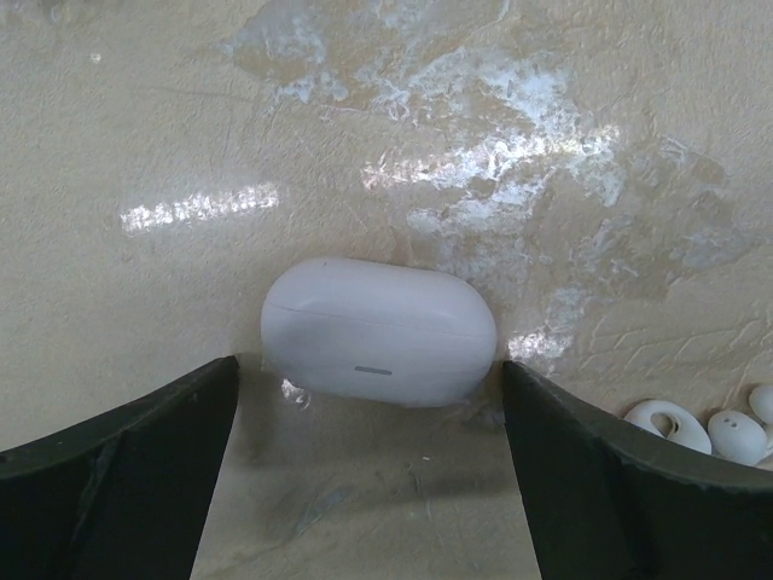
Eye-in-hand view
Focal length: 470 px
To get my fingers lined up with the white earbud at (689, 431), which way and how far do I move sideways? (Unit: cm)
right by 10.1 cm
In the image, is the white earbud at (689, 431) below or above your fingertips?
below
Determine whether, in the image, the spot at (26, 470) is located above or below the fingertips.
below
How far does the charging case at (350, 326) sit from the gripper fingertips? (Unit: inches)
1.1 in
